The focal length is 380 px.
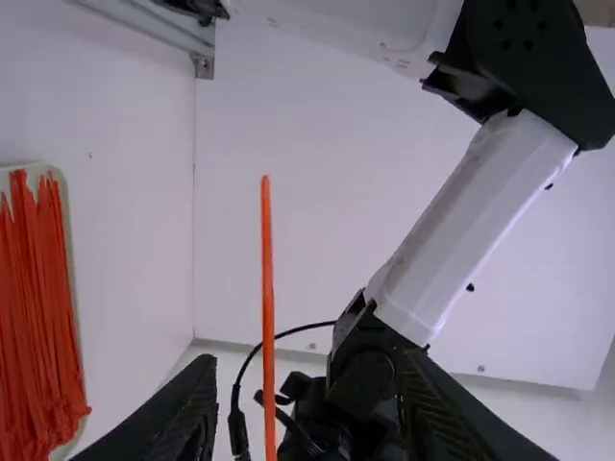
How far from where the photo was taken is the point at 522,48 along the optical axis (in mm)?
232

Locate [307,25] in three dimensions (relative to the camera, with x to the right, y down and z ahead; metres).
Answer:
(-0.001, -0.151, 0.270)

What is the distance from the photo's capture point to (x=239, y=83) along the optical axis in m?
0.755

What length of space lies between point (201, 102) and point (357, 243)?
446mm

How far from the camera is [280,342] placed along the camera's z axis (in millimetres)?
939

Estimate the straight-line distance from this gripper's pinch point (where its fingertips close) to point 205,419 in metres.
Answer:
0.027

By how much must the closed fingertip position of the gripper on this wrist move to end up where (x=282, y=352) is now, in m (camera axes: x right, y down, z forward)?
(-0.065, 0.262, 0.853)

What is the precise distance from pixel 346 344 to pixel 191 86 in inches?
25.73

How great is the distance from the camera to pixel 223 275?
89.0 centimetres

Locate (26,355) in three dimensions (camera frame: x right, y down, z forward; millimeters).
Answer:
(-297, 127, 392)

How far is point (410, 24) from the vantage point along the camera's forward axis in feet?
0.811

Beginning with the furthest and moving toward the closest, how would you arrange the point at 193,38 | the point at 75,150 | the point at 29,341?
the point at 193,38, the point at 75,150, the point at 29,341

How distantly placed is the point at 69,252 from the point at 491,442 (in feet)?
1.620

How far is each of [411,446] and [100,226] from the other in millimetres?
525

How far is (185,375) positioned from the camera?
0.079m

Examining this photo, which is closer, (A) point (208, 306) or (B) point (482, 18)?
(B) point (482, 18)

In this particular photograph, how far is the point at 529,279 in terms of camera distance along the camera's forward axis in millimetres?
826

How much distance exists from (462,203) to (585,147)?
0.279 ft

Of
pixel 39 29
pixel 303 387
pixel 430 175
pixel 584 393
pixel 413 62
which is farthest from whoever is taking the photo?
pixel 584 393

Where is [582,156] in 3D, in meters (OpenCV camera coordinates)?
(0.543, -0.156, 0.739)

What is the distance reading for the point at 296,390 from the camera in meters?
0.331

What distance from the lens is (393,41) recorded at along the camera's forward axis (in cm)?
25.6

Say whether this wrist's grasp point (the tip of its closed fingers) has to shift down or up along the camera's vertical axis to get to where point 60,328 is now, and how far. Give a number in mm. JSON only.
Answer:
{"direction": "down", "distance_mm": 76}

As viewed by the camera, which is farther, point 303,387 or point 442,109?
point 442,109

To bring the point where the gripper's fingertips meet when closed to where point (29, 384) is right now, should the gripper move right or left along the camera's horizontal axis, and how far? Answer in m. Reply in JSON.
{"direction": "left", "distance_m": 0.300}

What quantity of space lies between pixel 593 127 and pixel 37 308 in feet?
1.714

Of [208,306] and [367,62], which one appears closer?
[367,62]
